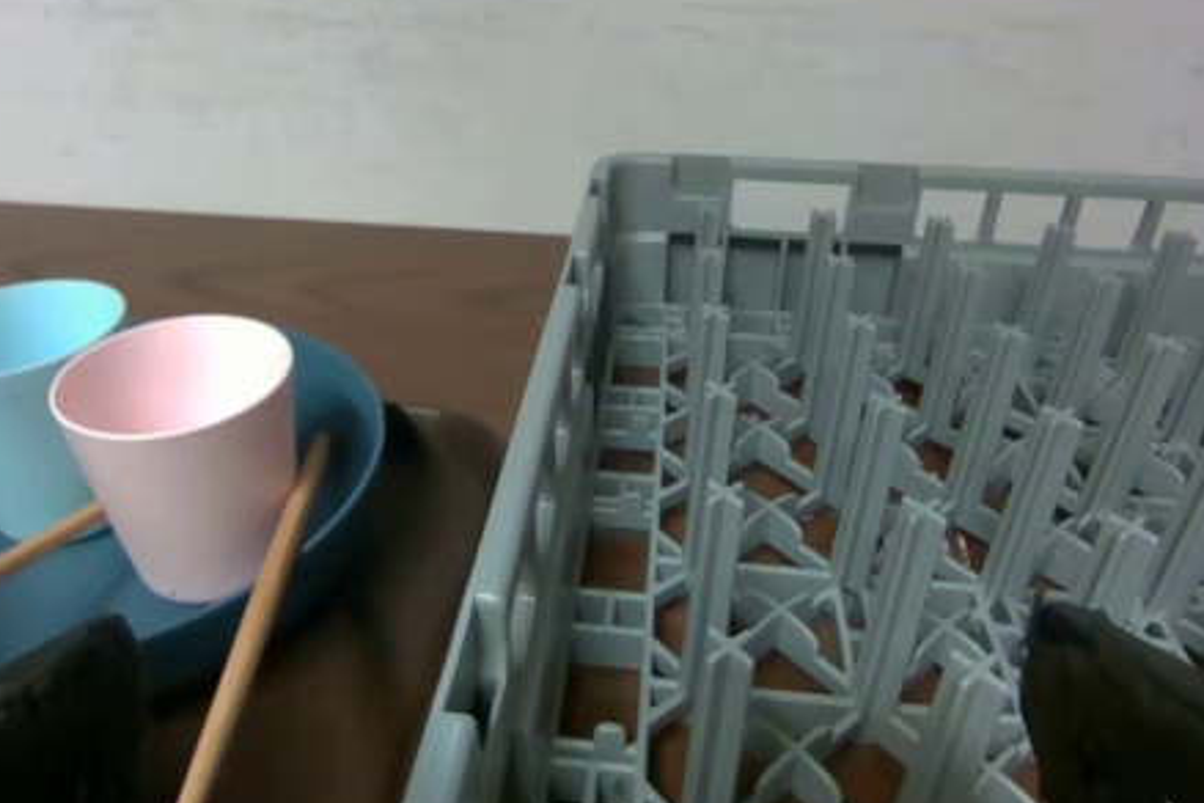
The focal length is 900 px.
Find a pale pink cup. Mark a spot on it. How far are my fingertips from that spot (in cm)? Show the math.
Where the fingertips would meet: pixel (561, 689), depth ≈ 9.5 cm
Pale pink cup: pixel (171, 397), depth ≈ 32.7 cm
Forward = object depth - fingertip depth = 32.7 - 9.5 = 23.2 cm
Right of the fingertips ≈ -14.4 cm
Down from the fingertips ≈ -2.2 cm
Distance = √(forward² + right² + down²) = √(23.2² + (-14.4)² + (-2.2)²) = 27.4 cm
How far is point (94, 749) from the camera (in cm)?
8.7
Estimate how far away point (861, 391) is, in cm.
35.0
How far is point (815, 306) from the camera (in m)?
0.448
